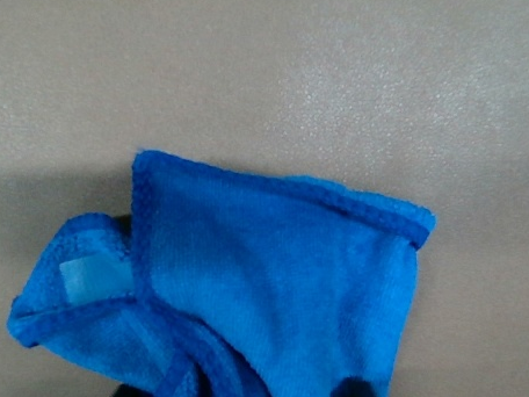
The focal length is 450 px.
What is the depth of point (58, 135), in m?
0.139
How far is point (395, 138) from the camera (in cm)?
14.0
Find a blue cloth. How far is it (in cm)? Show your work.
Position in the image: (255, 291)
Opposite edges: (22, 293), (386, 388)
Size in the image = √((386 − 22)² + (388 − 293)²) = 376 px
Real size ≈ 10.8 cm
Distance from the camera = focal length × real size / size in the image = 450 × 10.8 / 376 = 12.9 cm
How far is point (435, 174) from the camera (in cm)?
14.2
